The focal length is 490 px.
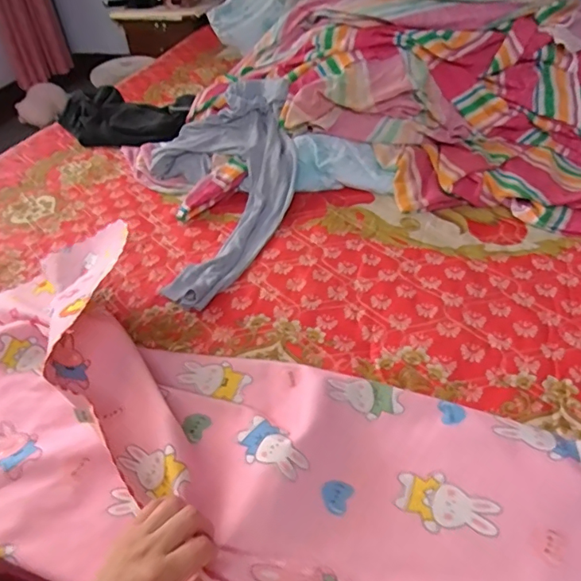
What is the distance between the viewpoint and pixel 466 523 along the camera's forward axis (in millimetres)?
478

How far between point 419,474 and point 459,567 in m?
0.096

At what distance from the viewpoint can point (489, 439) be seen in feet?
1.768

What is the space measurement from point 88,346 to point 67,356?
1.88 inches

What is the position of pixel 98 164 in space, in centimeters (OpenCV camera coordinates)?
(-45.1, -29.6, 114.7)

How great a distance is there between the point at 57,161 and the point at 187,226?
48.8cm

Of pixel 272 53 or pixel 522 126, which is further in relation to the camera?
pixel 272 53

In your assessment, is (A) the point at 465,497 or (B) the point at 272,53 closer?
(A) the point at 465,497

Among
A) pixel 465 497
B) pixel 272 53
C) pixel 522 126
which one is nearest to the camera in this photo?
pixel 465 497

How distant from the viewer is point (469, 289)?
75.4 centimetres

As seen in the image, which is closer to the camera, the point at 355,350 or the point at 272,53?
the point at 355,350

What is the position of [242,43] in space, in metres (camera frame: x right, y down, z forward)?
(-0.124, -0.642, 1.271)

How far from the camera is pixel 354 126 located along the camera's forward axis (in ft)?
3.326

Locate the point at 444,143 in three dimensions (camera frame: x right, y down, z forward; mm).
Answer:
(315, -301, 1015)

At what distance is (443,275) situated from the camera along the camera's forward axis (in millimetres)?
784

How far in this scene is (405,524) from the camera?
485 mm

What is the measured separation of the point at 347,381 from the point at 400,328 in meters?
0.146

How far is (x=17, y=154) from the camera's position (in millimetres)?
1211

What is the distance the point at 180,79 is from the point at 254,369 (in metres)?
1.281

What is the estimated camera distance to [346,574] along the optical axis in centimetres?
44.7

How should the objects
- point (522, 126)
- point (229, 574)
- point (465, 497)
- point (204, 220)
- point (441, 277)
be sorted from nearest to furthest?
1. point (229, 574)
2. point (465, 497)
3. point (441, 277)
4. point (204, 220)
5. point (522, 126)

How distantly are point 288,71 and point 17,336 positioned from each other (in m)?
0.760

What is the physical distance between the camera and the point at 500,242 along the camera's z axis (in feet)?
2.800
